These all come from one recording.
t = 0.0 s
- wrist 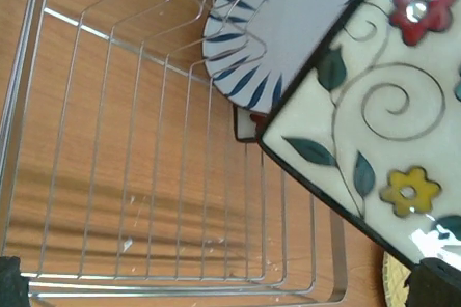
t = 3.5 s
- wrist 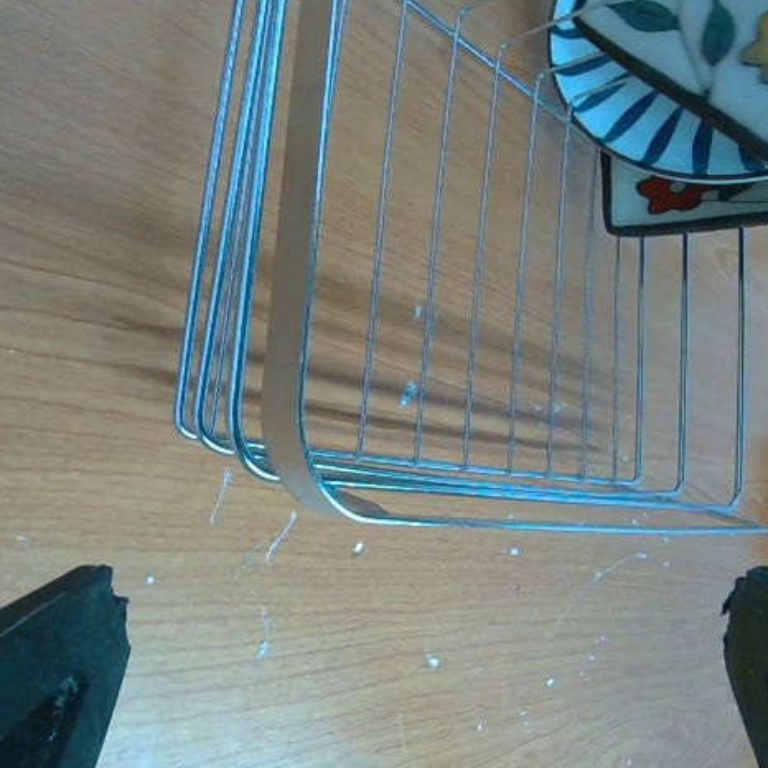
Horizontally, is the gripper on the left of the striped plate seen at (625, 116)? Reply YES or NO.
YES
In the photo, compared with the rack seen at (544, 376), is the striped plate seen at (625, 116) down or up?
up
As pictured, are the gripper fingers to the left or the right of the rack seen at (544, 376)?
left
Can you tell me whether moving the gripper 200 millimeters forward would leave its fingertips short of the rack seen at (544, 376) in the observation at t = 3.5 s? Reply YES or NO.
YES
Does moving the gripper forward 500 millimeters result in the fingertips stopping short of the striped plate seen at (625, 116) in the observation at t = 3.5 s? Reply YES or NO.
NO
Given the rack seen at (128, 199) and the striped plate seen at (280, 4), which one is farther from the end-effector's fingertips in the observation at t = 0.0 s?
the striped plate
